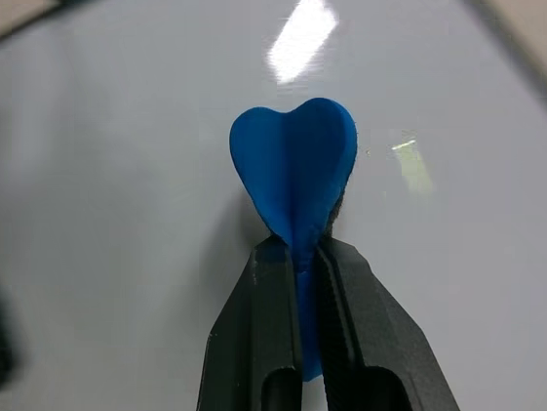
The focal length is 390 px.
The spot at x=289, y=240 appears at a camera distance of 10 centimeters.
From the viewpoint of this photo, the spot at x=325, y=191 is 9 centimeters away.
Judging by eye, the spot at x=278, y=249 is 9 centimeters from the camera.
The estimated depth of the spot at x=219, y=228 from the camera is 13 centimeters.
The spot at x=328, y=165 appears at a camera distance of 10 centimeters.
